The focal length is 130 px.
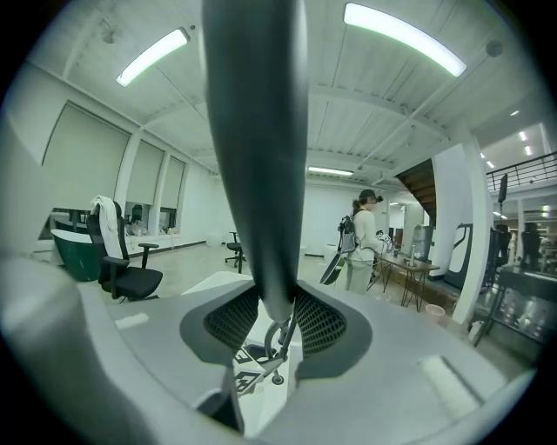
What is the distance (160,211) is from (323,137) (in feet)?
14.090

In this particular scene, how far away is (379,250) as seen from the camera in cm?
112.9

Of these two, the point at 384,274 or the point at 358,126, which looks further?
the point at 384,274

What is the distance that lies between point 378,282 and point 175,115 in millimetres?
5046

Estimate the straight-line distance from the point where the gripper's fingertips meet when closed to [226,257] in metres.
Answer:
3.564

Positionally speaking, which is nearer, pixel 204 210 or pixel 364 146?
pixel 364 146

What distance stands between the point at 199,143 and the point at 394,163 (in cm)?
494.3

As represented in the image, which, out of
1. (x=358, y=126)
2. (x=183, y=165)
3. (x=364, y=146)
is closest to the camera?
(x=358, y=126)

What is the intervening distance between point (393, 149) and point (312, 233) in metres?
3.223

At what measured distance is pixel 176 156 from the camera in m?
2.852

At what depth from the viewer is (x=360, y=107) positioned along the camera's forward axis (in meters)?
1.262

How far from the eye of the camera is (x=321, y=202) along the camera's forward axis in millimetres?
4254

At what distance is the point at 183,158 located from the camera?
3106 mm

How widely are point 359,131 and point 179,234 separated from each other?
4.961 metres

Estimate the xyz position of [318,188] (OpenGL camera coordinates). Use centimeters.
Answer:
(132.7, 103.0, -427.8)

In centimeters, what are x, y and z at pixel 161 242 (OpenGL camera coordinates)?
(-299.6, -59.9, -269.9)

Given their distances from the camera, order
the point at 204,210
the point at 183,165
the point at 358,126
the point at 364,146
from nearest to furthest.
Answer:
the point at 358,126 → the point at 364,146 → the point at 183,165 → the point at 204,210

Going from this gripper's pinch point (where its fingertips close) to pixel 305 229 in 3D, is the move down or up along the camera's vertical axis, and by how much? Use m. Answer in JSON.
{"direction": "down", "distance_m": 0.317}

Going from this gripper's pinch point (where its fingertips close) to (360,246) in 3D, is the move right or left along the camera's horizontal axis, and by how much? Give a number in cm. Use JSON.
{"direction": "right", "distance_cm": 82.7}

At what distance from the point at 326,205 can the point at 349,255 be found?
318.8 centimetres

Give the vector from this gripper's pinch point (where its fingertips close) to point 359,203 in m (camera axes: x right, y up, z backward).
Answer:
(0.882, 0.216, -1.198)

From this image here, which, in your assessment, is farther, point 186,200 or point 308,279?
point 186,200

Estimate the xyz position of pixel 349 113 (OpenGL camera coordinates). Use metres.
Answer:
(1.088, 1.622, -1.563)

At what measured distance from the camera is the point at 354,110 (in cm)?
148.1

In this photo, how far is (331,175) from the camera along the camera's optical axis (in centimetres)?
404.4

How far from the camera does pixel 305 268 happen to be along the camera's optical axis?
3074 millimetres

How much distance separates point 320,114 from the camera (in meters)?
1.725
